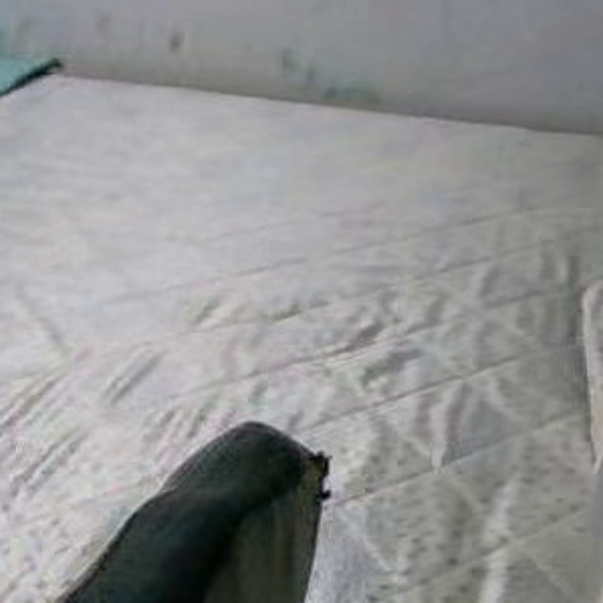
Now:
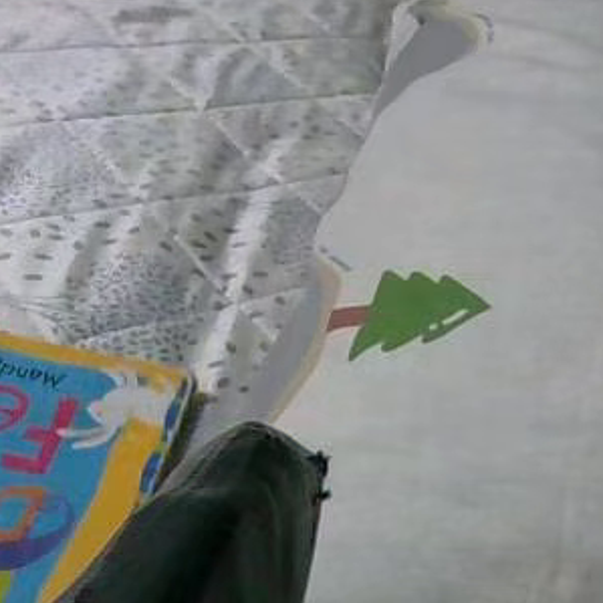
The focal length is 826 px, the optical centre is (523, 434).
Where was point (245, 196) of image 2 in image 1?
[483, 563]
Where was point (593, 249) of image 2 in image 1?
out of view
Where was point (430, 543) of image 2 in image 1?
out of view
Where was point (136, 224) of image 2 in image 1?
out of view
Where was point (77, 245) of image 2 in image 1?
out of view
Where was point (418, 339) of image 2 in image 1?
out of view
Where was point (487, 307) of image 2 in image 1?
out of view
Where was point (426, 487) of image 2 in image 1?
out of view
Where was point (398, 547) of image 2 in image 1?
out of view
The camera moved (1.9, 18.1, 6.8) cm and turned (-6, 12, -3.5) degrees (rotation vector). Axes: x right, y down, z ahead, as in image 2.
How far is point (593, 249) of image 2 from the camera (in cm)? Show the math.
In image 1: out of view, so can't triangulate
Depth by eye ≈ 27.9 cm
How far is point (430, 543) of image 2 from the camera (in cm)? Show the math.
In image 1: out of view, so can't triangulate
Depth by eye ≈ 23.1 cm
